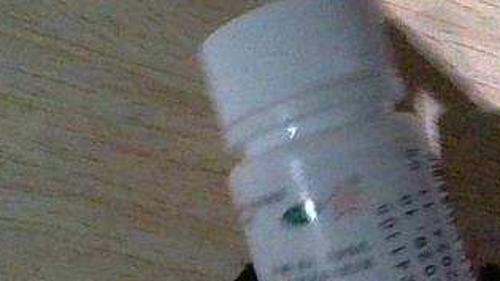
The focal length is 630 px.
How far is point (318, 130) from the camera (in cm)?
8.2
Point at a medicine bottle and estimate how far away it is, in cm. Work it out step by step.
Position in the image: (343, 237)
Edge pixels: (247, 244), (442, 182)
Apparent size = √((442 - 247)² + (244 - 182)²) = 205 px
True size ≈ 2.8 cm
Depth = focal length · true size / apparent size = 630 · 2.8 / 205 = 8.6 cm
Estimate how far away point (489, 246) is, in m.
0.110
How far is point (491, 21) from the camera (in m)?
0.114
